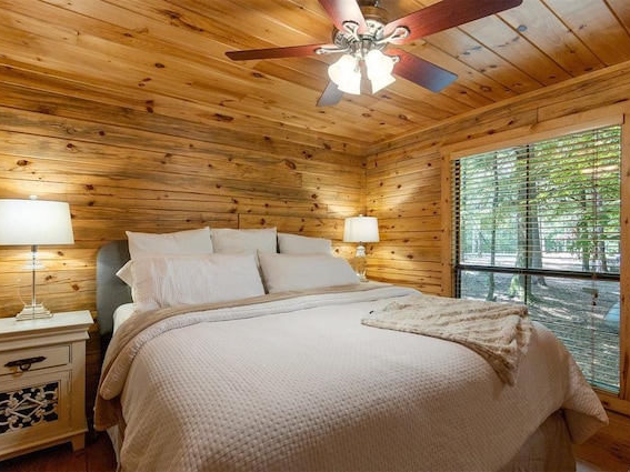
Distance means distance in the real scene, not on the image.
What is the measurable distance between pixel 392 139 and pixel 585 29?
1.96 m

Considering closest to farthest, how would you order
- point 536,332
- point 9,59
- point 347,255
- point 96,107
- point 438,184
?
point 536,332 → point 9,59 → point 96,107 → point 438,184 → point 347,255

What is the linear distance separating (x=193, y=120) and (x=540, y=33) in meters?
2.44

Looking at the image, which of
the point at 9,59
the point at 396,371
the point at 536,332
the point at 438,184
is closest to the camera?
the point at 396,371

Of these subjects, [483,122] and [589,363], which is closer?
[589,363]

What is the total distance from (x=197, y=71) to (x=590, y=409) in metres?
2.78

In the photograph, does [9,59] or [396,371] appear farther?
[9,59]

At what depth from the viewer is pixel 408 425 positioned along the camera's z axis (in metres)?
0.99

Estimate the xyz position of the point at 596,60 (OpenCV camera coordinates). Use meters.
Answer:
(1.70, -1.06, 2.13)

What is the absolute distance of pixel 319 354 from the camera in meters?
1.22

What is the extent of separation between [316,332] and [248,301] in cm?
64

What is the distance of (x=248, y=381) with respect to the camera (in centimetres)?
102

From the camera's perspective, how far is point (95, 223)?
253cm

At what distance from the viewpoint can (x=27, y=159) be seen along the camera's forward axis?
2325 millimetres

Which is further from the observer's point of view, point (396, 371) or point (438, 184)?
point (438, 184)

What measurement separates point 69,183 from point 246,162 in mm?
1320

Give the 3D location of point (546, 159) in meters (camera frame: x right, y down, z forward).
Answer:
(1.66, -0.55, 2.54)

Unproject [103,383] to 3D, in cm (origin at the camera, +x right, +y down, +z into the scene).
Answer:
(-87, 61, 150)

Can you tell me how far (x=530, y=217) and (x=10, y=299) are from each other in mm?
3537

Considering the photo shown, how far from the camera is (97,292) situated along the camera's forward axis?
2.42 m

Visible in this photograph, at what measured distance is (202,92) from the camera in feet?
8.63

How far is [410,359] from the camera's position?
1.20 meters

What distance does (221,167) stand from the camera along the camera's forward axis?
3.09m
